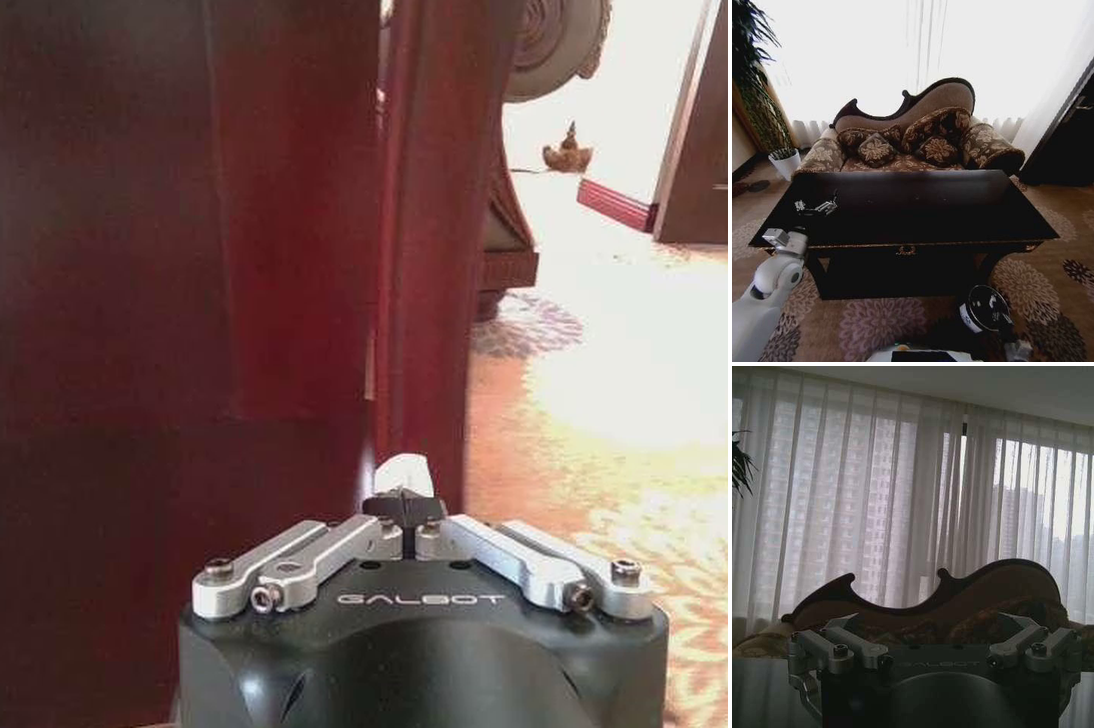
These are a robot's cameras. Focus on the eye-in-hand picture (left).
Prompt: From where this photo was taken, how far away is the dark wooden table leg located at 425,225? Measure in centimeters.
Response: 39.7 cm from the camera.

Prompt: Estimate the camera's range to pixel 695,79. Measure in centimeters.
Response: Roughly 160.0 cm from the viewpoint.

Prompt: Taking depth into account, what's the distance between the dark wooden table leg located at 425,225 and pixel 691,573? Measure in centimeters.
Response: Around 57.2 cm, point to point.

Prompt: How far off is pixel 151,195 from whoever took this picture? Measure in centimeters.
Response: 70.0 cm, roughly.

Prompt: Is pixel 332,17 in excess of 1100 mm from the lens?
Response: no

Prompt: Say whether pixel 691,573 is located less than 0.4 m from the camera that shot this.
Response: no

